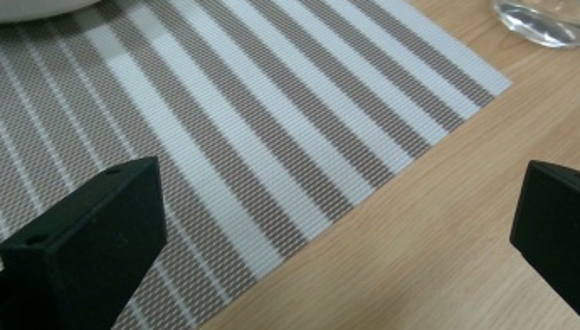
depth from camera for the striped placemat at (226, 110)
[millimeters]
=> 165 millimetres
Compute the depth of the surface at (78, 160) in camera coordinates. [millimeters]
=> 152 millimetres
Estimate the distance from the camera to the surface at (175, 197). [millimeters]
=> 144 millimetres
From the camera, how far is the surface at (466, 288), in millimeters?
=> 128 millimetres
